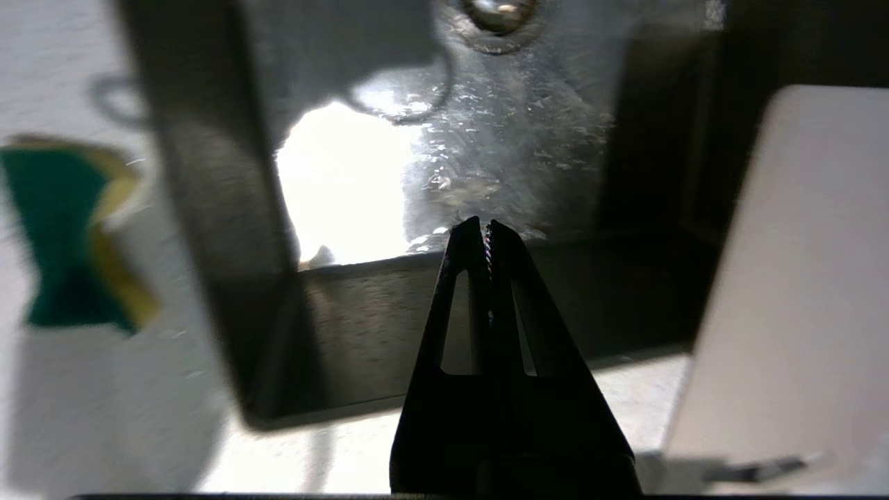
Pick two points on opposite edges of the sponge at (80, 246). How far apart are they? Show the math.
Physical span ~ 8.9 cm
Edge pixels: (63, 142), (93, 322)
Span in the image = sqrt((93 - 63)**2 + (322 - 142)**2) = 182 px
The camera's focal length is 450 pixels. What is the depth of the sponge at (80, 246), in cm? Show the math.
Distance from the camera = focal length * physical span / span in the image = 450 * 8.9 / 182 = 22.0 cm
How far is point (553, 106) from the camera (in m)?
0.47
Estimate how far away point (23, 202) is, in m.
0.20
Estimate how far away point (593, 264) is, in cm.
47.9
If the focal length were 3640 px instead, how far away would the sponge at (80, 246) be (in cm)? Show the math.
Distance from the camera = focal length * physical span / span in the image = 3640 * 8.9 / 182 = 178.0 cm
